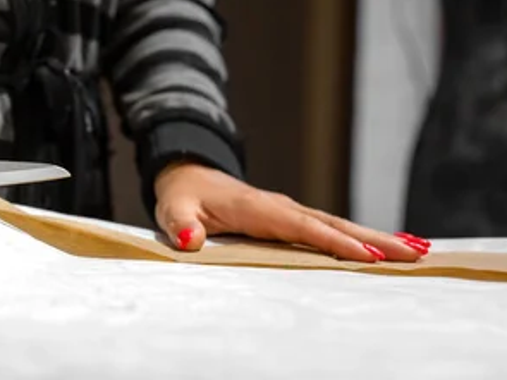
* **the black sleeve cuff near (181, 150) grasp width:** 2.6 in
